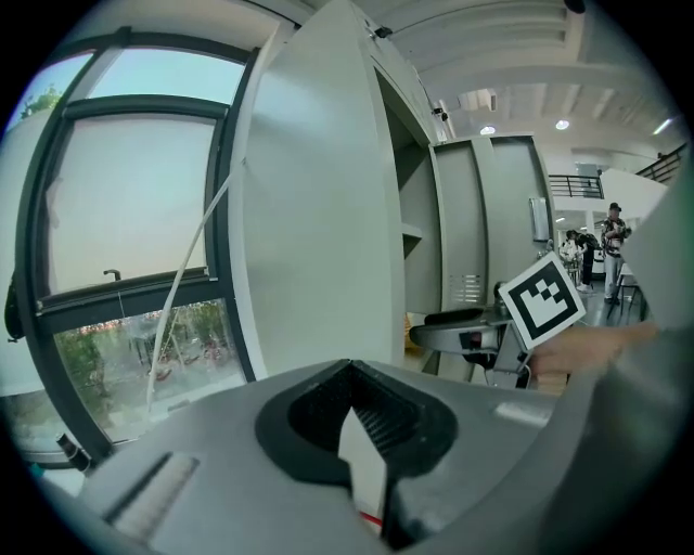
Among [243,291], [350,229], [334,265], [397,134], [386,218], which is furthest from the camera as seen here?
[243,291]

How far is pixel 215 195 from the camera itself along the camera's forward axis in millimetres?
520

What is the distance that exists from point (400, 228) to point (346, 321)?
106mm

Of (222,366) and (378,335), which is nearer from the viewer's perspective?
(378,335)

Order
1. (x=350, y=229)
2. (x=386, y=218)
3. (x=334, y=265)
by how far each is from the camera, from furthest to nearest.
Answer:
(x=334, y=265) > (x=350, y=229) > (x=386, y=218)

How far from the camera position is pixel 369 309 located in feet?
0.477

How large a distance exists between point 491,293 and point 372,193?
1.094ft

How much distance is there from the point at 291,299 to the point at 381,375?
0.189 m

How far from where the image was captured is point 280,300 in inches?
10.54

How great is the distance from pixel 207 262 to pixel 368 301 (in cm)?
69.6

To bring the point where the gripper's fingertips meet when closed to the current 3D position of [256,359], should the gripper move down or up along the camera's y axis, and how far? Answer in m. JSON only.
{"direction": "down", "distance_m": 0.263}

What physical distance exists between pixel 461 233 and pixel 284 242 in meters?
0.352

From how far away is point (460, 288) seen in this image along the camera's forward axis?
0.327 meters

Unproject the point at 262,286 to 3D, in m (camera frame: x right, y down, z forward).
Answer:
(-0.182, 0.016, 0.323)

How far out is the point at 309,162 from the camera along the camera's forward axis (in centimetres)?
17.4

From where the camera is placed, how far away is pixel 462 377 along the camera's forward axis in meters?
0.351

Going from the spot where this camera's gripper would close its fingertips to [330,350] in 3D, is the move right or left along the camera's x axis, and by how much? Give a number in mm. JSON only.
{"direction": "left", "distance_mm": 31}

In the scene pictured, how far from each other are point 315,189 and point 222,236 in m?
0.599

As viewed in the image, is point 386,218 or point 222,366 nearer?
point 386,218

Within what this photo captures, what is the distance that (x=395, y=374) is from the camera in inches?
3.20

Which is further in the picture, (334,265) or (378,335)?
(334,265)

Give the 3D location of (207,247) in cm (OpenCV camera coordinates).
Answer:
(-55.8, -12.5, 52.4)

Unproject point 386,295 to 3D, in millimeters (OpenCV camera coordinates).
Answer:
(31, 13, 133)

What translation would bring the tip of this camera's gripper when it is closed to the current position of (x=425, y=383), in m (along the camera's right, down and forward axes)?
(0.029, -0.002, -0.042)

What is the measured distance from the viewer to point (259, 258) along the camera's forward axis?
31.6cm

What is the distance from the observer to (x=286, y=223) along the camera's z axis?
0.733 feet

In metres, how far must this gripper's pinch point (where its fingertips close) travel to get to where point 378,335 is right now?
0.037
